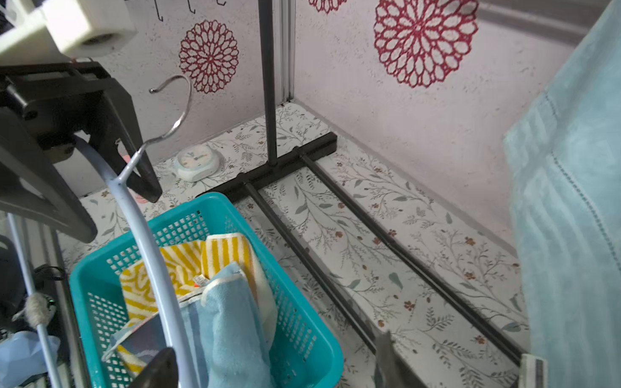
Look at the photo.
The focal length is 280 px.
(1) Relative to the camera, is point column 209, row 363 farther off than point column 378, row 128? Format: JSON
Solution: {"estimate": false}
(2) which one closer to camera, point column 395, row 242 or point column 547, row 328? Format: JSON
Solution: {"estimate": "point column 547, row 328"}
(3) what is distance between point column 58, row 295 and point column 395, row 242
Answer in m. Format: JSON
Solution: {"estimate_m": 0.629}
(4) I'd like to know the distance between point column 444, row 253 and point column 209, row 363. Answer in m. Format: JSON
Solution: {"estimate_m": 0.464}
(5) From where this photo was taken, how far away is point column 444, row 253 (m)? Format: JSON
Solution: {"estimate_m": 0.584}
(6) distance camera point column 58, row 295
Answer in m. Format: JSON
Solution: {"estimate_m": 0.458}
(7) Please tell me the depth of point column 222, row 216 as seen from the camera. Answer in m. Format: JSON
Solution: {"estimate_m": 0.510}
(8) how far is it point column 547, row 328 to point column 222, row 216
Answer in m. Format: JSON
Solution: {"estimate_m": 0.443}
